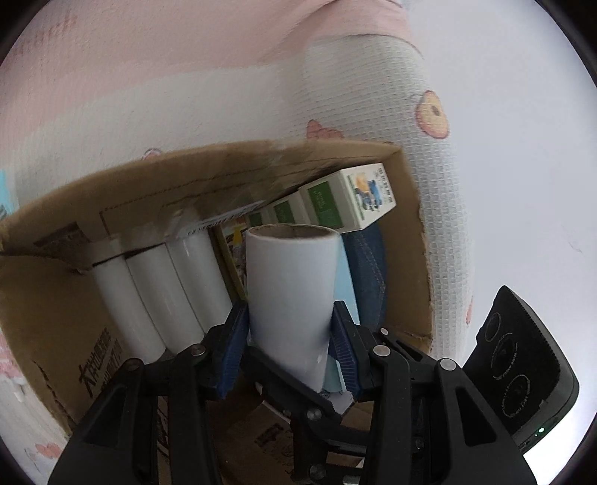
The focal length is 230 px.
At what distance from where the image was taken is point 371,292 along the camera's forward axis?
0.224 meters

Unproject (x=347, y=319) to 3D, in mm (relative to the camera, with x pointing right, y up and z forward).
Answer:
(24, -32, 100)

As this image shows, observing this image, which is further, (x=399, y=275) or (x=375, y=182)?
(x=399, y=275)

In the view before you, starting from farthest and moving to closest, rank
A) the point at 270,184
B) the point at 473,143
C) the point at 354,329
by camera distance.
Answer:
1. the point at 473,143
2. the point at 270,184
3. the point at 354,329

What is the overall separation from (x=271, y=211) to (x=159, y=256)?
0.114 metres

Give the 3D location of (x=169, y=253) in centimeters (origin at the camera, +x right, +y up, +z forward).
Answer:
(-11.1, -0.5, 18.4)

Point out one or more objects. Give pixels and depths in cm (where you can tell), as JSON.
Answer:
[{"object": "white paper roll", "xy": [291, 295], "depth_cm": 9.1}, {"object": "open cardboard box", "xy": [56, 299]}]

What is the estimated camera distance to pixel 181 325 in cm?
18.7

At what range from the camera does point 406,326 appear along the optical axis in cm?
26.0

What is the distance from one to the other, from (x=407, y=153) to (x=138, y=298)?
29.4 cm

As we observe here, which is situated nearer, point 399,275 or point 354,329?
point 354,329

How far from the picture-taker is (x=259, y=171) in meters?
0.109

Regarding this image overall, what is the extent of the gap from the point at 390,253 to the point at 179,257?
22.0 cm

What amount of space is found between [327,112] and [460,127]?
0.203 m

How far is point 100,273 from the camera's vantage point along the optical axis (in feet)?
0.443

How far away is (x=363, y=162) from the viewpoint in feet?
0.605

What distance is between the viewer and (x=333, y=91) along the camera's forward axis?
0.228 m

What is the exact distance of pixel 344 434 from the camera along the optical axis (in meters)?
0.073
